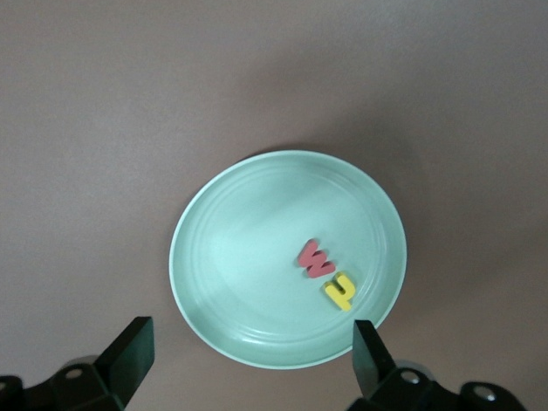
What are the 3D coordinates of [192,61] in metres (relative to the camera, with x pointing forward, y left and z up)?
(0.261, 0.063, 0.111)

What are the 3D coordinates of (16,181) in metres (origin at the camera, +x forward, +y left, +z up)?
(0.274, 0.210, 0.019)

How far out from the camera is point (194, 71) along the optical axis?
26.3 centimetres

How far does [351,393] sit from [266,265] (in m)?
0.176

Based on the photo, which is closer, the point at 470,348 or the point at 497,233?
the point at 497,233

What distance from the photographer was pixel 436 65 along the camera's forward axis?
0.275m

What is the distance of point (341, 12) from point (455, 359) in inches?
13.94

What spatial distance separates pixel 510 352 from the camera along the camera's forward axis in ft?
1.164

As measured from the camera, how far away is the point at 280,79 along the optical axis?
26.9 cm

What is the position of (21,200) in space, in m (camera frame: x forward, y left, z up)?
(0.278, 0.209, 0.004)

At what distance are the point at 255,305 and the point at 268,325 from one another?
0.078ft

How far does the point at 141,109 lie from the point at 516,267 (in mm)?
375

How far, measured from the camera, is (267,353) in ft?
1.029

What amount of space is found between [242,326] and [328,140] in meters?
0.187

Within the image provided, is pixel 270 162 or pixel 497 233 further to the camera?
pixel 497 233

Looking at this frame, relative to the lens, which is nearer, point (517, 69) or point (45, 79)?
point (45, 79)

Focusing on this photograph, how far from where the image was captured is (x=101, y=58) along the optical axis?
256 mm

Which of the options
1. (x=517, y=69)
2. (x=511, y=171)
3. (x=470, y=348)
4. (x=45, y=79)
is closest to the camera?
(x=45, y=79)

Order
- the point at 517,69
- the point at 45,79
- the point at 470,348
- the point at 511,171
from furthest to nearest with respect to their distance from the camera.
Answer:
the point at 470,348 → the point at 511,171 → the point at 517,69 → the point at 45,79

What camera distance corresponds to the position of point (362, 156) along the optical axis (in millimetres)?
290

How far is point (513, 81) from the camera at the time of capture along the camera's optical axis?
28.2cm

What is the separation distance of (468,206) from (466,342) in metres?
0.149

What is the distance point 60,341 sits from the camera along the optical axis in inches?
12.35
